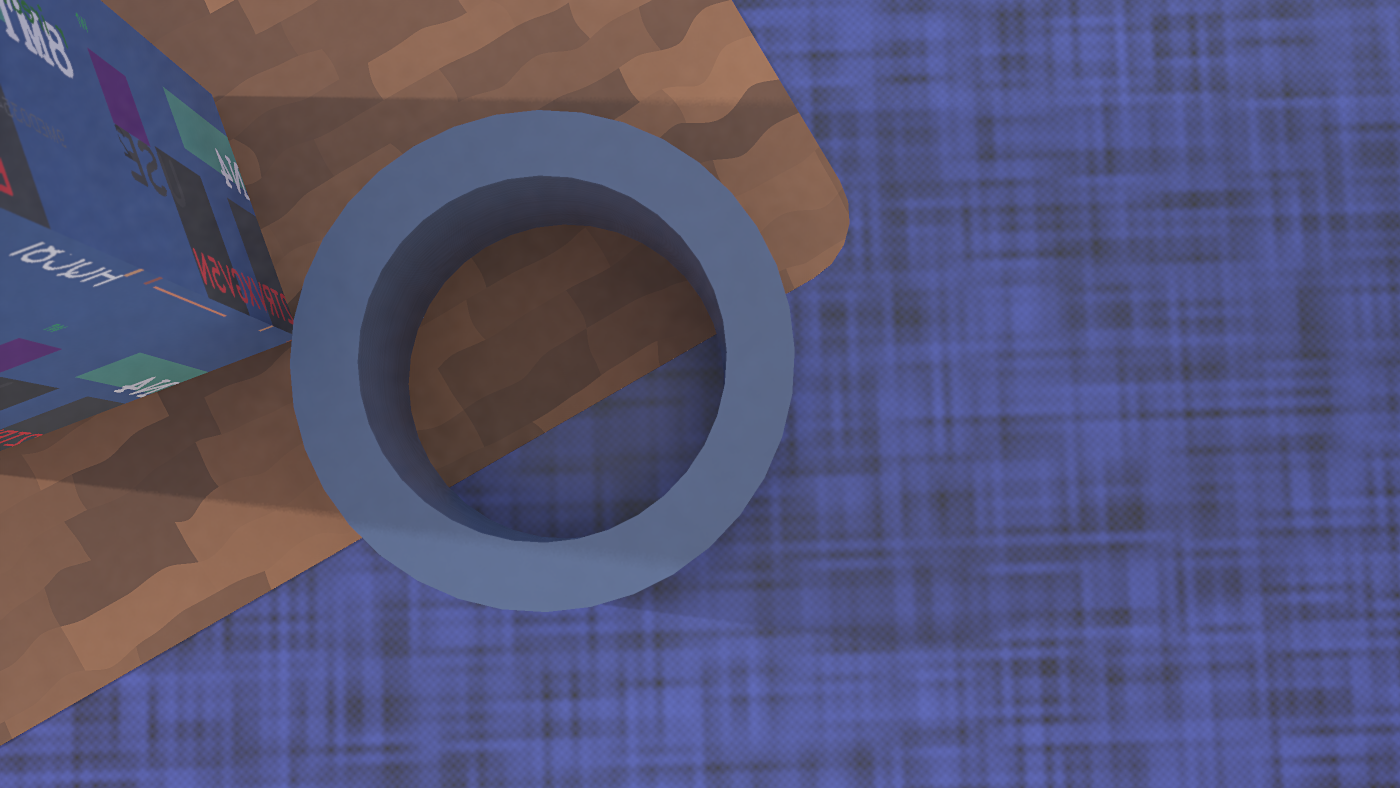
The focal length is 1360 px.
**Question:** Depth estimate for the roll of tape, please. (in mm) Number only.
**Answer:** 297

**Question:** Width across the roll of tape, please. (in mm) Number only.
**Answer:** 103

